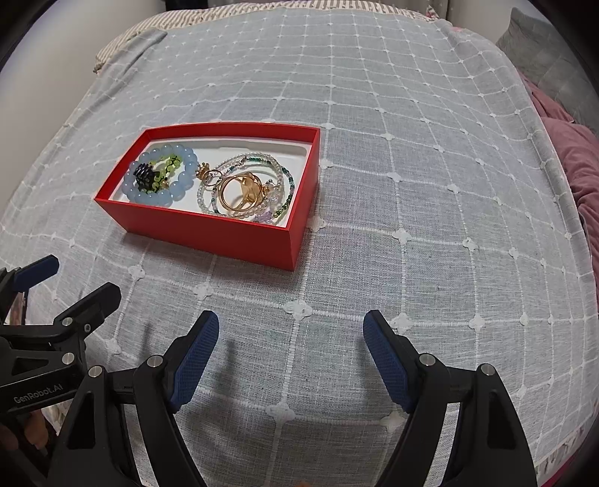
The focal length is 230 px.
Operator: Which is further off, point (309, 418) or point (267, 296)?
Robot: Point (267, 296) is more distant.
Operator: For my depth test, please say which of point (235, 405) and point (109, 268) is the farther object.
Robot: The more distant is point (109, 268).
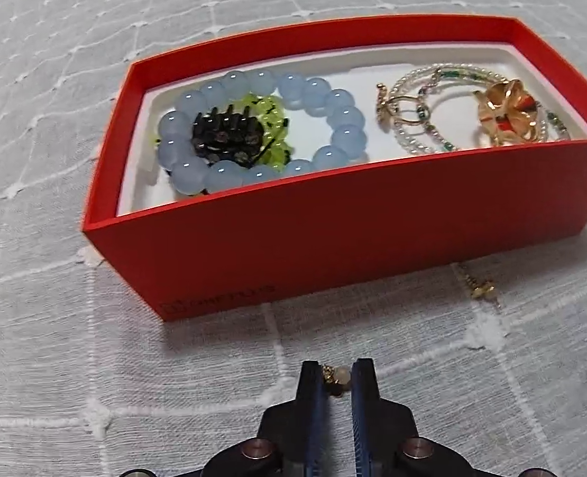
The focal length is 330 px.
Operator: Which is further off, point (377, 218) or point (419, 276)?
Robot: Point (419, 276) is more distant.
Operator: For my depth test, please say which of point (60, 88) and point (374, 306) is the farther object.
Robot: The more distant is point (60, 88).
